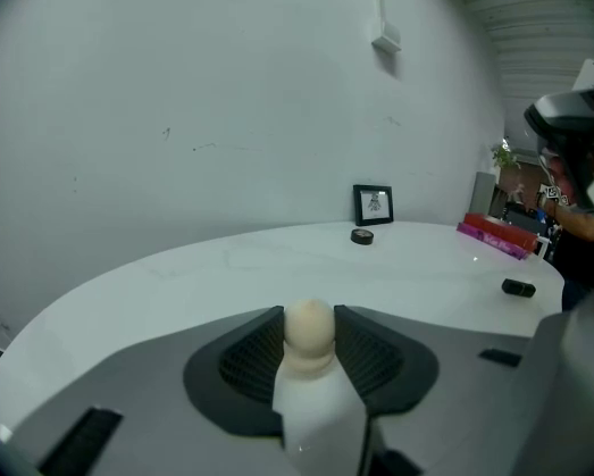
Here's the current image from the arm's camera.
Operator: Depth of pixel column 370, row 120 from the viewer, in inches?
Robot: 15.3
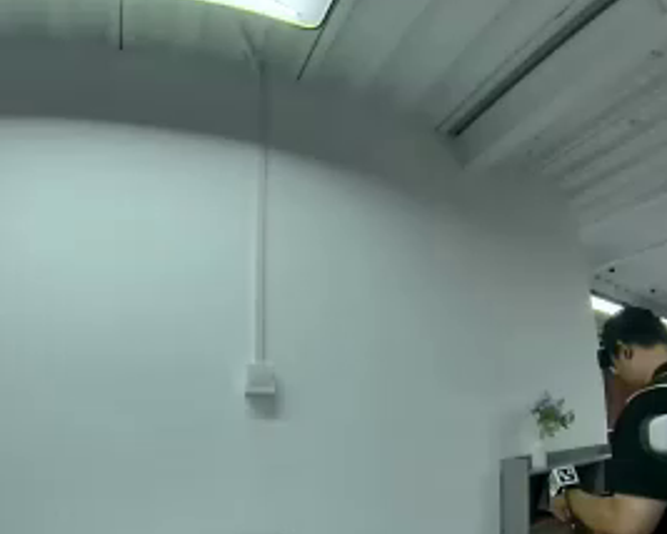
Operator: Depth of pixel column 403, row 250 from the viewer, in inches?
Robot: 59.1
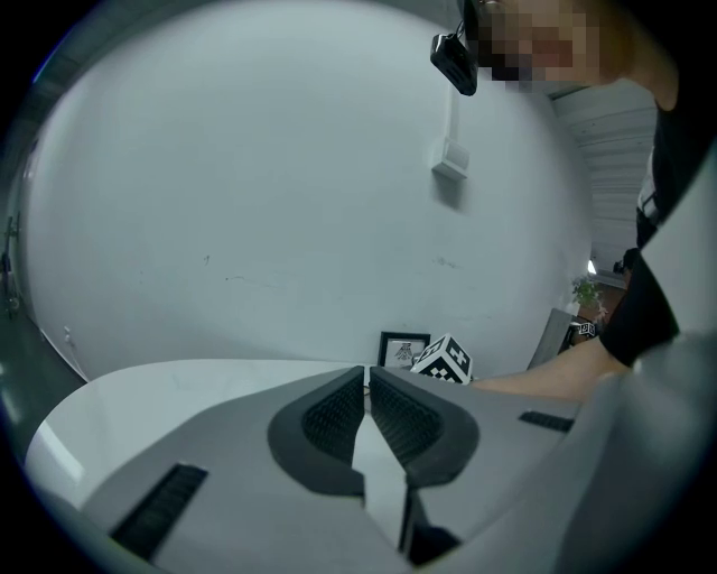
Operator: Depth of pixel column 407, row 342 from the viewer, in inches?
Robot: 17.3
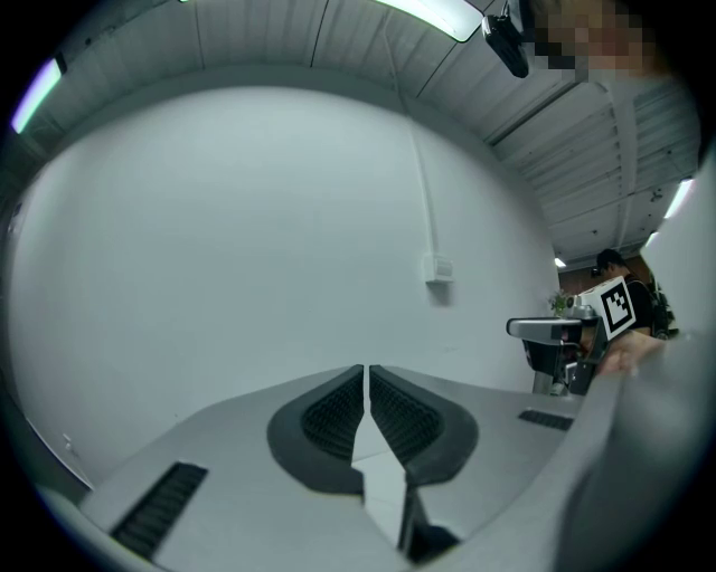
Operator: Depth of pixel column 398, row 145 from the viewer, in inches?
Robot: 23.0
